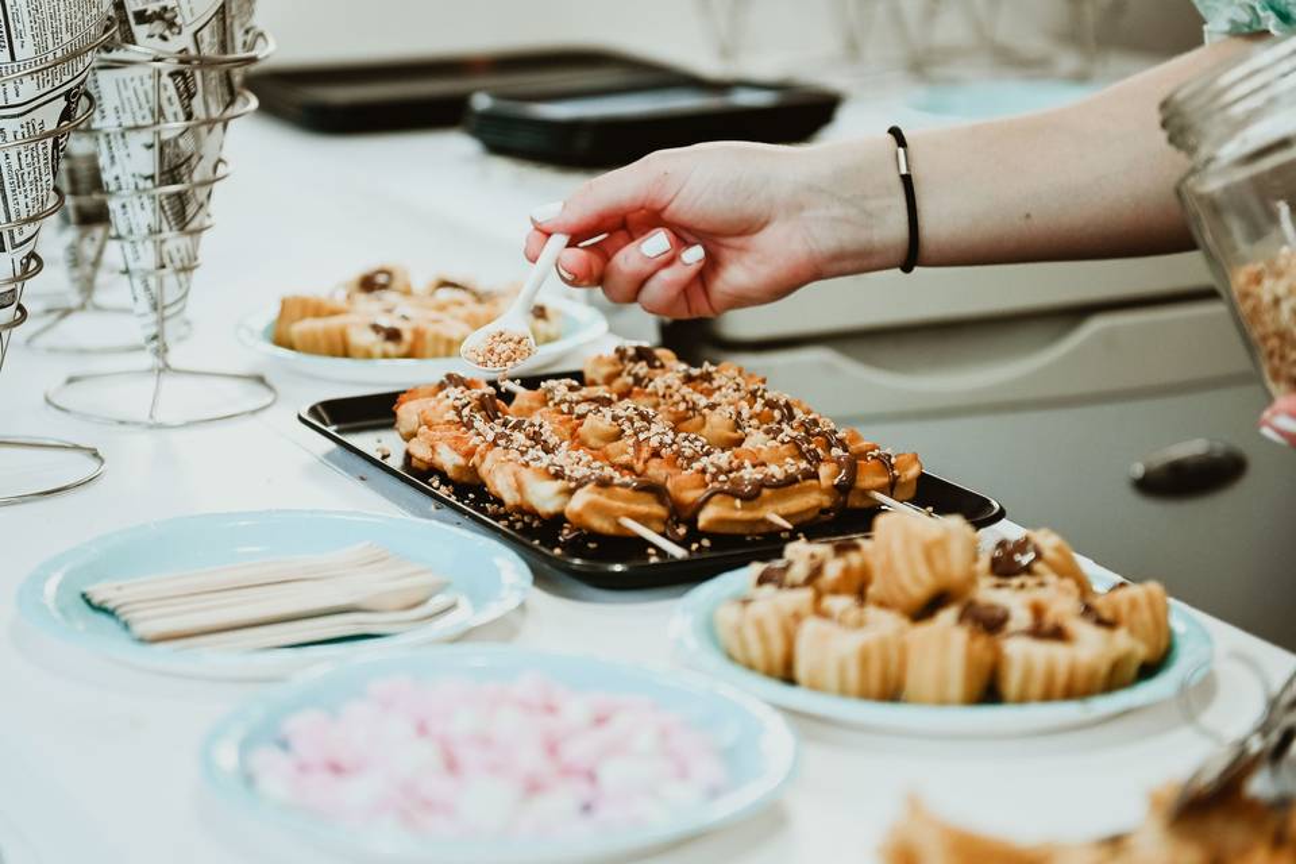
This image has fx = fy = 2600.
the blue-rimmed plate seen at (934,718) or the black bracelet larger: The blue-rimmed plate.
the black serving tray seen at (601,551) major axis length: 302 mm.
deeper object, the blue-rimmed plate seen at (934,718) vs the metal wire cone holder seen at (164,267): The metal wire cone holder.
nearer item, the black bracelet vs the black serving tray seen at (601,551): The black serving tray.
est. length of the metal wire cone holder seen at (164,267): 191 mm.
